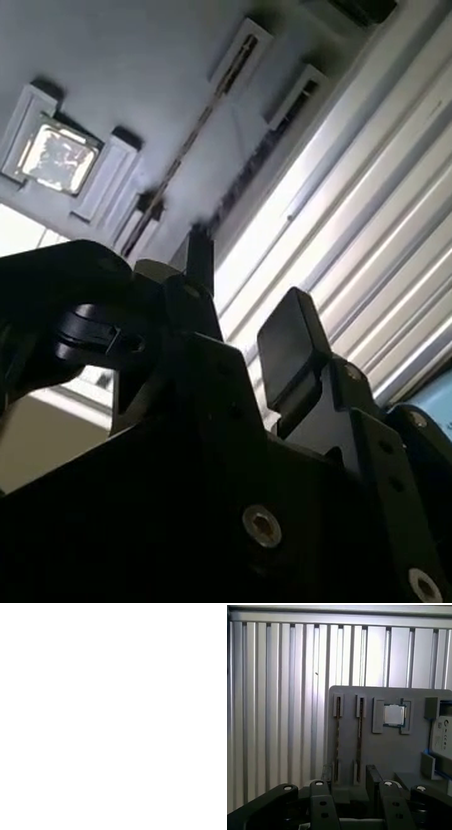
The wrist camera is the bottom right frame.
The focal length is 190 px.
- Calculate the distance from the holder at (392, 759) to the ram at (337, 736). In inches, please. Round it.
- 4 inches
- Checking: how far is the holder at (392, 759) from my camera right now in inches? Round it.
- 12 inches
- What's the depth to the ram at (337, 736) in inches? Round it.
- 12 inches
- what is distance of the spot at pixel (409, 760) to the camera
In inches, please. Round it.
- 12 inches
- Camera-to-spot at pixel (358, 694) range in inches? Round it.
- 12 inches
- What's the depth of the spot at pixel (234, 718) in this frame in inches? Round it.
- 12 inches
- If you stretched a string from the spot at pixel (234, 718) straight to the spot at pixel (289, 721), how long would it be in inches? Round it.
- 4 inches
